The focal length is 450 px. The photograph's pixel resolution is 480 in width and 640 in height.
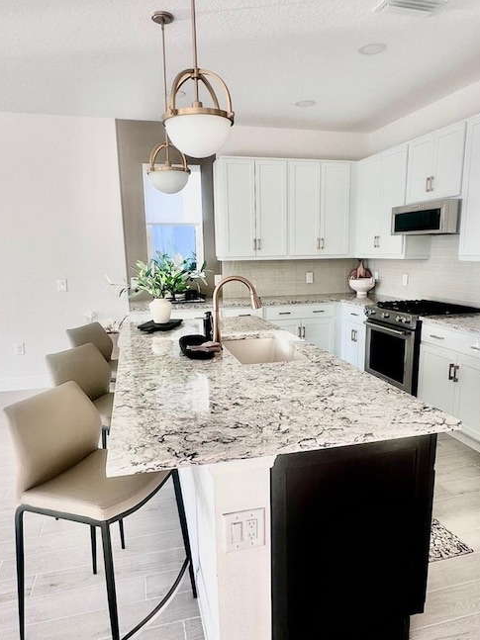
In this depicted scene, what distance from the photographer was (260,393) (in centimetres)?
168

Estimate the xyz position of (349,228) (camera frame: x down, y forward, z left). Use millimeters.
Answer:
(-1060, 5196, -1278)

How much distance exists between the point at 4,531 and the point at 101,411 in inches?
33.7

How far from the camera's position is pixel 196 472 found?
167cm

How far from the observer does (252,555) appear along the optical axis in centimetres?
136

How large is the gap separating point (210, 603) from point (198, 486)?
40 cm

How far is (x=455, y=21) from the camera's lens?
108 inches

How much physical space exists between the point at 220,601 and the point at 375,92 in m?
4.11

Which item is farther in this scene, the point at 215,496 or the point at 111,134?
the point at 111,134

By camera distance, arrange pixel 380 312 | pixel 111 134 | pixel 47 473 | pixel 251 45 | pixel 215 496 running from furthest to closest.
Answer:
1. pixel 111 134
2. pixel 380 312
3. pixel 251 45
4. pixel 47 473
5. pixel 215 496

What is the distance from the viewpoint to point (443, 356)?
11.0 feet

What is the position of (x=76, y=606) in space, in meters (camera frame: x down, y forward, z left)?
(1.24, 1.89, 0.70)

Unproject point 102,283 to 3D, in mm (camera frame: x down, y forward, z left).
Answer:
(-394, 5011, 1507)

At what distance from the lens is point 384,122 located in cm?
496

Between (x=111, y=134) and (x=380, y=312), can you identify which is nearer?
(x=380, y=312)

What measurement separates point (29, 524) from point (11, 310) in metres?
2.88

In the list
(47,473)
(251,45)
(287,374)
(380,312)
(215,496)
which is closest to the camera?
(215,496)

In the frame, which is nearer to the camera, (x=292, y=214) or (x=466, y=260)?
(x=466, y=260)

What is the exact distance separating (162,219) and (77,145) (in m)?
1.11

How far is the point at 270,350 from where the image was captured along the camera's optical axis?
2.94m

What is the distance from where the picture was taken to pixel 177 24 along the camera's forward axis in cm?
280

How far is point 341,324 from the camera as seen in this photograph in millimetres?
5028

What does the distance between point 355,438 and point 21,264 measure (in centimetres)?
453
